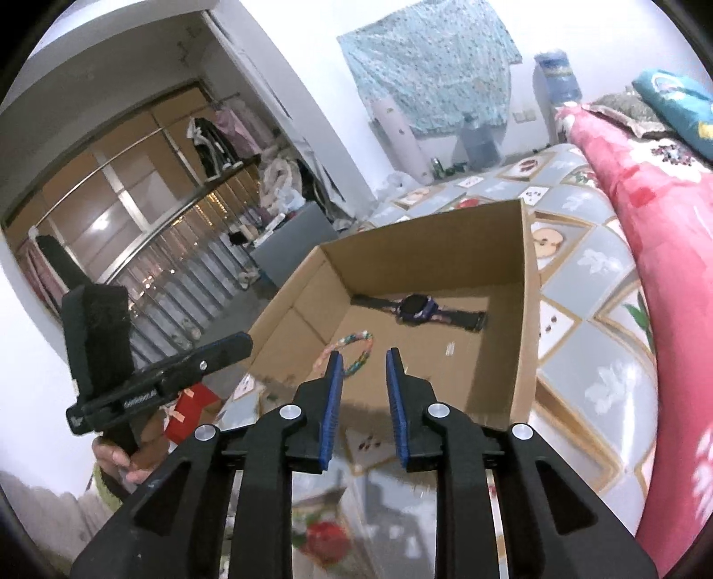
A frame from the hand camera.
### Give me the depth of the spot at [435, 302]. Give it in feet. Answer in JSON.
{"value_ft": 1}

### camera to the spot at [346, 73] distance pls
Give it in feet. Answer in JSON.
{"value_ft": 6}

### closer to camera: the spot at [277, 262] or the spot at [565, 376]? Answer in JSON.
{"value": "spot at [565, 376]"}

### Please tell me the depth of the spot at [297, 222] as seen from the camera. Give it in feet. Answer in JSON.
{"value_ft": 6}

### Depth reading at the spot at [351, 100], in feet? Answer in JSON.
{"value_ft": 6}

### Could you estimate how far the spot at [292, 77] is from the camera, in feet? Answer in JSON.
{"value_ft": 5}

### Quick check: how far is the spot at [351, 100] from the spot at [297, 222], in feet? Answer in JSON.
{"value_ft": 4}

